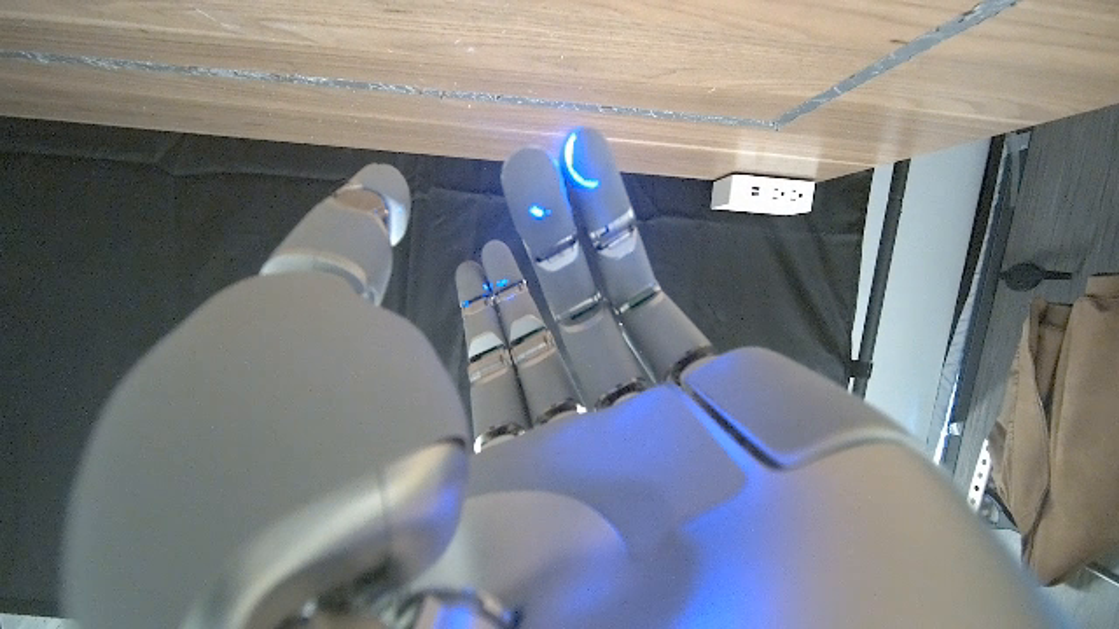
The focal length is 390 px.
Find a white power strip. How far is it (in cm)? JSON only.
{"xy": [743, 193], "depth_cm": 62.0}
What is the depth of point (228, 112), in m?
0.510
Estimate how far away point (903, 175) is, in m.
0.599
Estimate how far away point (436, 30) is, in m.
0.286
